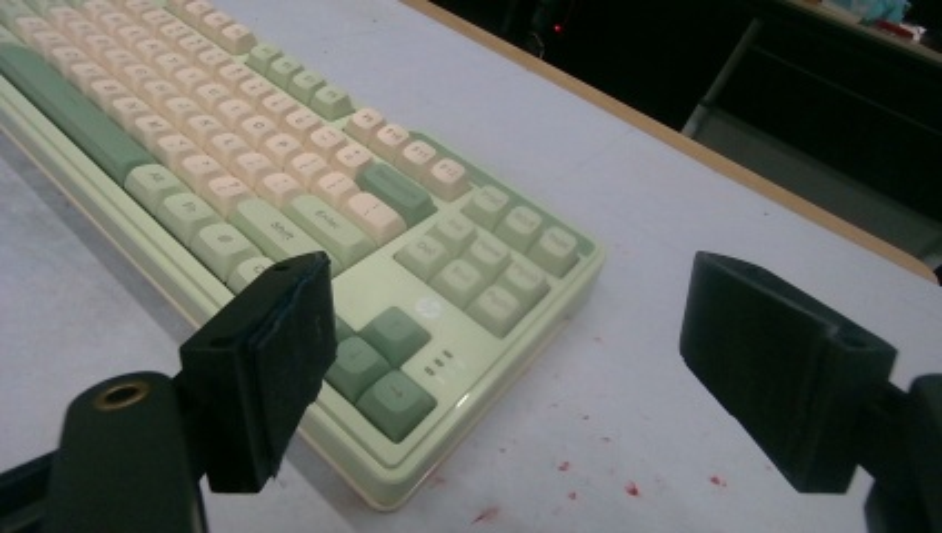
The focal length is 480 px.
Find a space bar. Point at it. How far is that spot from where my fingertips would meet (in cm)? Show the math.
Where the fingertips would meet: pixel (508, 294), depth ≈ 11.2 cm
Space bar: pixel (98, 138), depth ≈ 20.7 cm
Ahead = object depth - fingertip depth = 20.7 - 11.2 = 9.5 cm
Right of the fingertips ≈ -16.9 cm
Down from the fingertips ≈ -6.1 cm
Distance = sqrt(ahead^2 + right^2 + down^2) = sqrt(9.5^2 + (-16.9)^2 + (-6.1)^2) = 20.3 cm
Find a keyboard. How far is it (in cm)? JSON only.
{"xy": [234, 169], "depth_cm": 21.5}
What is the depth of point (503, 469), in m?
0.18
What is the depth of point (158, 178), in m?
0.20
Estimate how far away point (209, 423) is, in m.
0.07
